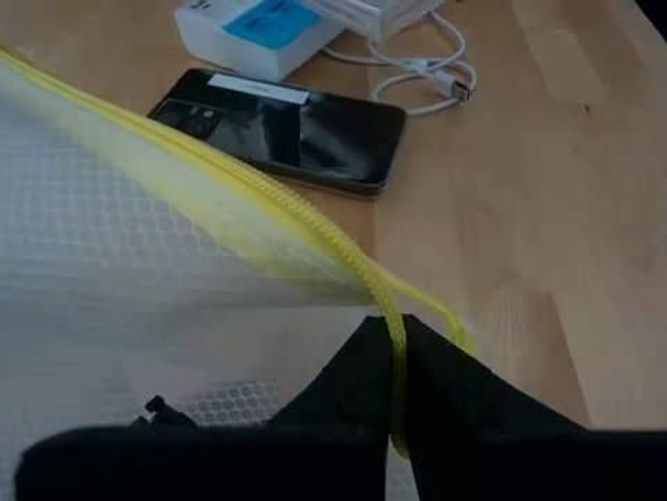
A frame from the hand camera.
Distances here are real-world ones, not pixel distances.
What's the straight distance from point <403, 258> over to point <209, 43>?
21.2 centimetres
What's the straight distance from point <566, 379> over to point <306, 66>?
26.5 centimetres
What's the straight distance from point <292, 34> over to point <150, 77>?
10.4 centimetres
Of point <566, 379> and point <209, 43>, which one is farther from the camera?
point <209, 43>
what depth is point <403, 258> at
23.0 centimetres
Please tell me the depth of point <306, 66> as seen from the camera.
33.0 centimetres
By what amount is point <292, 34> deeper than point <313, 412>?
24.4 centimetres
